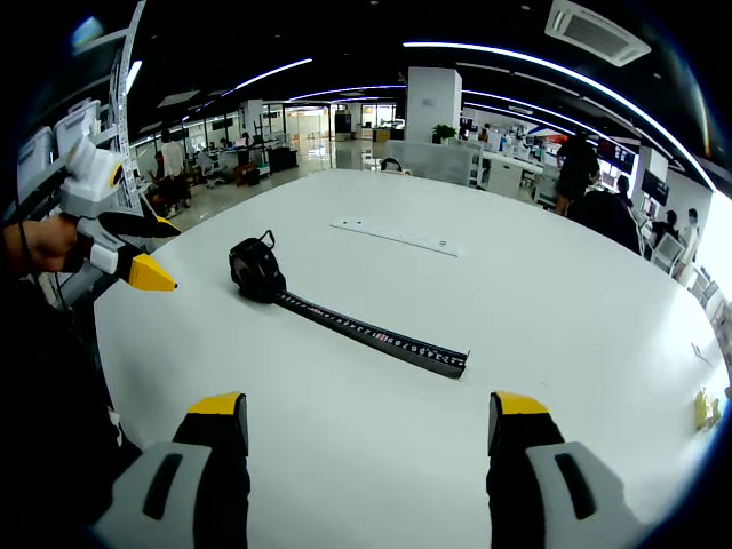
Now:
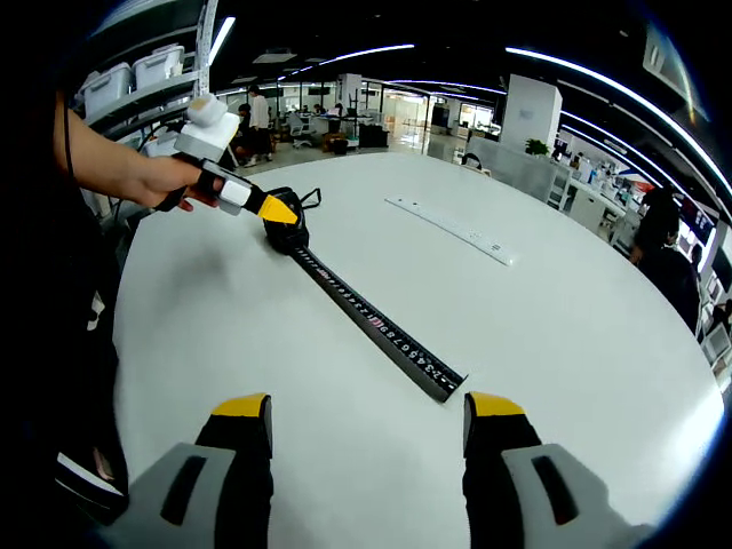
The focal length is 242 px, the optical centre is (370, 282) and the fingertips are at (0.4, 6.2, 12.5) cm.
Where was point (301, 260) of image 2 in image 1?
[287, 304]
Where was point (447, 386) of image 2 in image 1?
[458, 364]
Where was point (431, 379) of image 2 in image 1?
[444, 363]
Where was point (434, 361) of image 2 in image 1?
[440, 351]
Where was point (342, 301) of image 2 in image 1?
[344, 329]
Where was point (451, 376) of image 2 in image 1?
[458, 356]
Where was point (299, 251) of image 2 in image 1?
[281, 296]
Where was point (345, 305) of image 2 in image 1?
[349, 332]
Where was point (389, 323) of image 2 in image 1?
[392, 334]
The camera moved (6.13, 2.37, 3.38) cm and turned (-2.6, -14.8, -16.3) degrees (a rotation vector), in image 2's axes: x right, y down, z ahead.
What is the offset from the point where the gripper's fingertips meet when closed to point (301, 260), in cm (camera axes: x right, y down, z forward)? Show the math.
In image 1: (287, 304)
Lens distortion: small
With the camera's turn undone = (287, 304) rotated by (2.6, 14.8, 16.3) degrees = (351, 278)
Parallax in x = 351 - 301 = 50 px
Pixels from centre = 351 - 370 = -19 px
Depth = (focal length * move right - pixels from centre * move ahead) / parallax = (242 * 6.13 - (-19) * 3.38) / 50 = (1483.46 - (-64.22)) / 50 = 1547.68 / 50 = 31.0 cm
Right of the camera: about -9.2 cm
Down from the camera: about -2.9 cm
Offset = (right, down, depth) - fingertips = (-9.2, -2.9, 31.0) - (0.4, 6.2, 12.5) = (-9.6, -9.1, 18.5) cm
Is that point where the fingertips would close? no
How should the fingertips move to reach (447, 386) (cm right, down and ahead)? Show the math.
In image 1: (458, 364)
Lens distortion: small
With the camera's turn undone = (458, 364) rotated by (2.6, 14.8, 16.3) degrees = (505, 394)
Parallax in x = 505 - 447 = 58 px
Pixels from centre = 505 - 370 = 135 px
Depth = (focal length * move right - pixels from centre * move ahead) / parallax = (242 * 6.13 - 135 * 3.38) / 58 = (1483.46 - 456.3) / 58 = 1027.16 / 58 = 17.7 cm
Right of the camera: about 6.2 cm
Down from the camera: about 8.4 cm
Offset = (right, down, depth) - fingertips = (6.2, 8.4, 17.7) - (0.4, 6.2, 12.5) = (5.8, 2.2, 5.2) cm
Is that point where the fingertips would close? no
